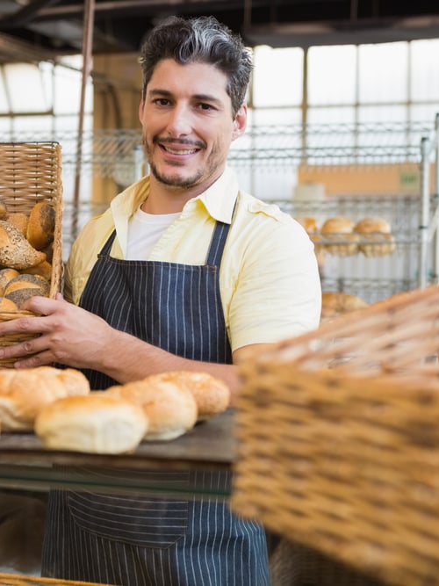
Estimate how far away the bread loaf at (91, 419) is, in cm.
84.3
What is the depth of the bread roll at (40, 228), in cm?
176.8
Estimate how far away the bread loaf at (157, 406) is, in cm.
90.6
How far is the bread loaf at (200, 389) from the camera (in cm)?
99.9
